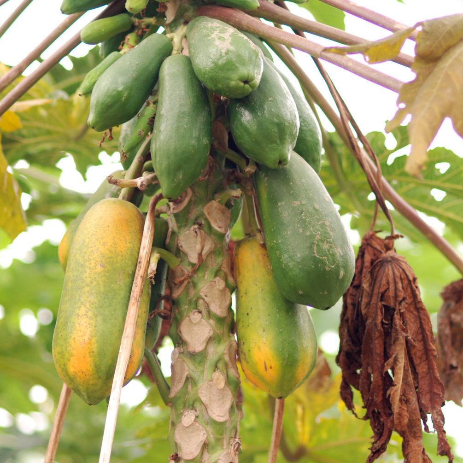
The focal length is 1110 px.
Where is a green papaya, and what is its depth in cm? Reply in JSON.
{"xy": [100, 300], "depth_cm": 129.0}
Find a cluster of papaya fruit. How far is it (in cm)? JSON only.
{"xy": [181, 154], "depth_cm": 129.9}
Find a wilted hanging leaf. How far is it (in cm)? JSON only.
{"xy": [392, 358], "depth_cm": 140.0}
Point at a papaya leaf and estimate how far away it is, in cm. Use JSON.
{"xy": [446, 93], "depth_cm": 120.6}
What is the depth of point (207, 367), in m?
1.38
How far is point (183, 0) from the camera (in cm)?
146.9
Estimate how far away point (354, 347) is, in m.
1.48
